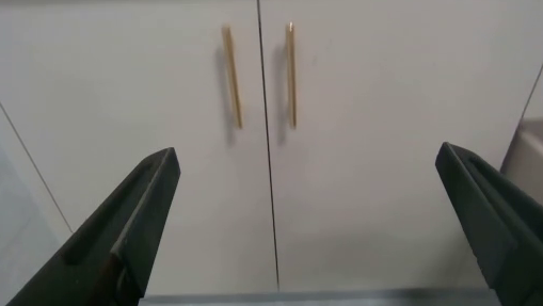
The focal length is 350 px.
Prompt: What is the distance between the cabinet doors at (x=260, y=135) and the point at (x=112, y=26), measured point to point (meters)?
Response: 0.247 m

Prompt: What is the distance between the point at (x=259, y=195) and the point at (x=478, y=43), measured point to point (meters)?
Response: 0.405 m

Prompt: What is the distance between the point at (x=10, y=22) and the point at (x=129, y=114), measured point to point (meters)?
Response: 0.176 m

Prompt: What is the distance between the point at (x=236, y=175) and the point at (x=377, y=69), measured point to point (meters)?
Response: 0.279 m

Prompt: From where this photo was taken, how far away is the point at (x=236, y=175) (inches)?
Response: 23.4 in

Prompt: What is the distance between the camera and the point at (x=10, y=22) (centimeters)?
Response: 45.9 cm

